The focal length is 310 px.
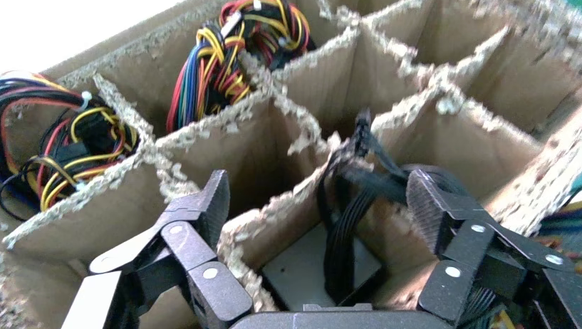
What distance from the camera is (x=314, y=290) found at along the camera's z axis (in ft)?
0.850

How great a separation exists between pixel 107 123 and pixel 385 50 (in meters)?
0.213

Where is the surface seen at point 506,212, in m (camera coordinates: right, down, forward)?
(0.116, 0.026, 0.164)

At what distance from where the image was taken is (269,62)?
0.255 m

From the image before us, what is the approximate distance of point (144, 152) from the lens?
0.194 metres

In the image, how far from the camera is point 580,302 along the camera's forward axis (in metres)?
0.072

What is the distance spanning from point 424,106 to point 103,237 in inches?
9.56

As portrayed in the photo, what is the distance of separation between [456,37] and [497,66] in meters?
0.045

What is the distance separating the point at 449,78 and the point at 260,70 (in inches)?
5.39

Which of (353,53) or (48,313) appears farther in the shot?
(353,53)

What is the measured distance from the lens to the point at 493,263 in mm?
93

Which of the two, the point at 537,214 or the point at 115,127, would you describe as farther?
the point at 115,127

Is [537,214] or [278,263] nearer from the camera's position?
[537,214]

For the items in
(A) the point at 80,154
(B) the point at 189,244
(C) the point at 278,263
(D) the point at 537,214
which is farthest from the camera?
(C) the point at 278,263

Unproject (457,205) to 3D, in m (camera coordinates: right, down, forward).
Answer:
(0.062, 0.015, 0.114)

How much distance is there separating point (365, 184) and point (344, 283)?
9.9 cm

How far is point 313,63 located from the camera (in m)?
0.232

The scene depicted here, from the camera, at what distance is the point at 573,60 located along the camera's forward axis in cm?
22.4

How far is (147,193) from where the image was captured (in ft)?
0.710

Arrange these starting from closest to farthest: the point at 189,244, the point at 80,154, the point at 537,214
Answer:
the point at 189,244
the point at 537,214
the point at 80,154

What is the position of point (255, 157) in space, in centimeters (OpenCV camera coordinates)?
(-3.1, -0.6, 27.1)

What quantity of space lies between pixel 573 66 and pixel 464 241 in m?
0.229

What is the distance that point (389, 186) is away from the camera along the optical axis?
18.6cm
